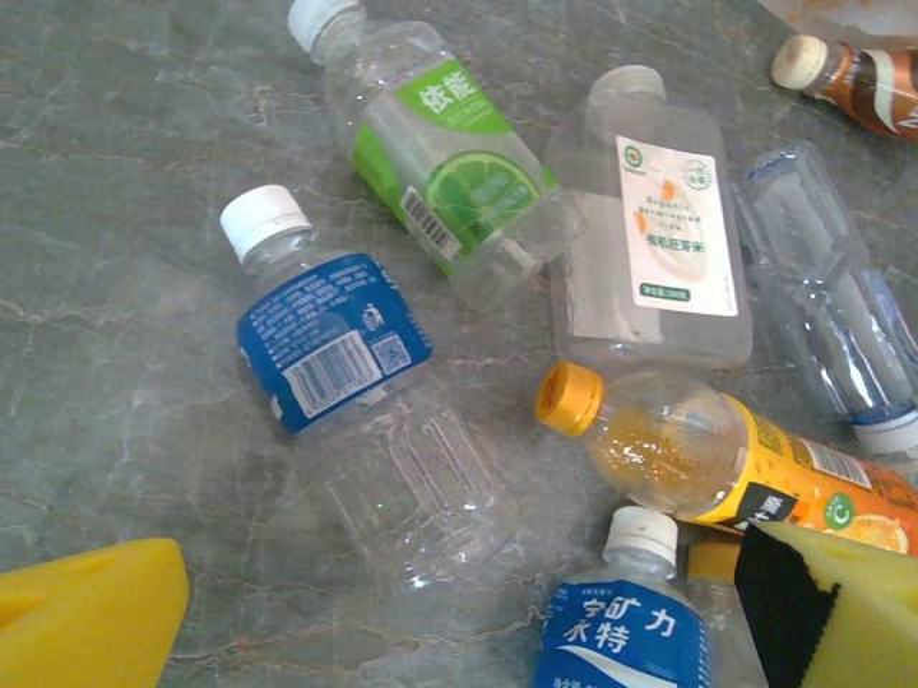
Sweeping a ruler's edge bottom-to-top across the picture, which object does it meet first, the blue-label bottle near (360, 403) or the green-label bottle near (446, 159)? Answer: the blue-label bottle
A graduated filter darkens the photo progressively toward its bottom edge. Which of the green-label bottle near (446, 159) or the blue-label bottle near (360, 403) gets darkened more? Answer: the blue-label bottle
